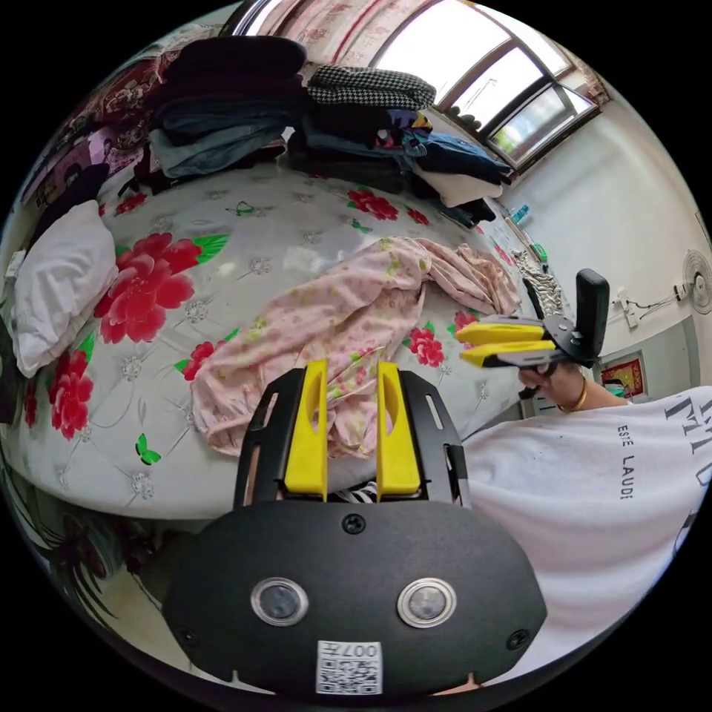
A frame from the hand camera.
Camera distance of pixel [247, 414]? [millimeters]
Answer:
around 203 millimetres
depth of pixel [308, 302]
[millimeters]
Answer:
around 247 millimetres
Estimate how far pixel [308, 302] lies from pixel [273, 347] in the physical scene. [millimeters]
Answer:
around 70 millimetres
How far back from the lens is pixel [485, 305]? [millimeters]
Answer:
around 479 millimetres
